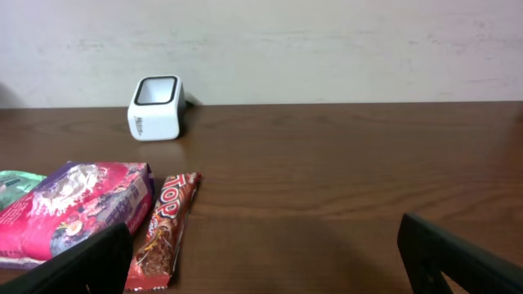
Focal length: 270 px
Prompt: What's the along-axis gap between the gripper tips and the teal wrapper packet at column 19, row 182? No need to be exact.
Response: 8 in

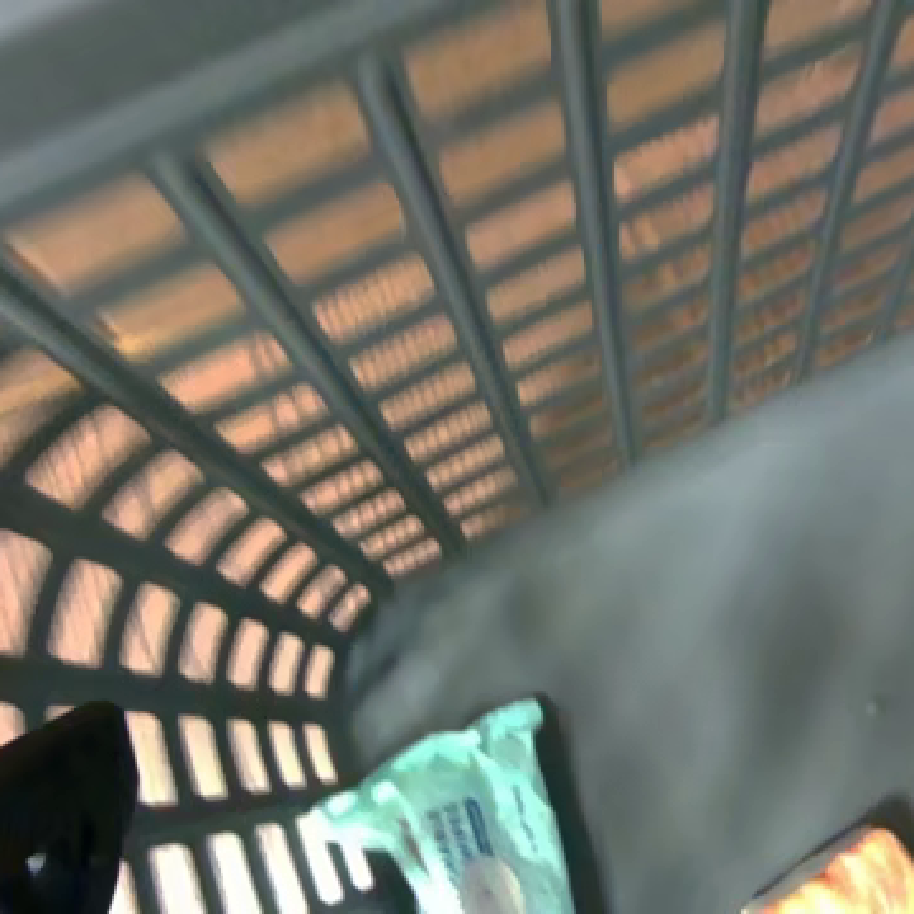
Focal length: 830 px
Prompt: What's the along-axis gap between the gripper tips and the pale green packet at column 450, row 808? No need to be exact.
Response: 4 in

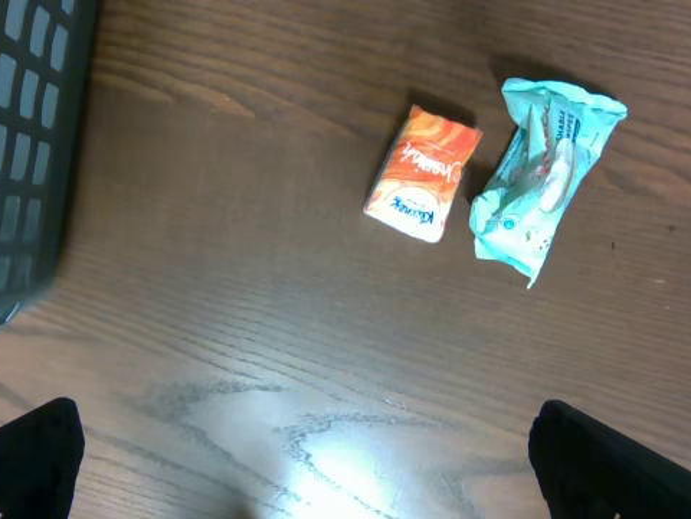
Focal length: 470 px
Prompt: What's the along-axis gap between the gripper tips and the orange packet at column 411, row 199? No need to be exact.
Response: 8 in

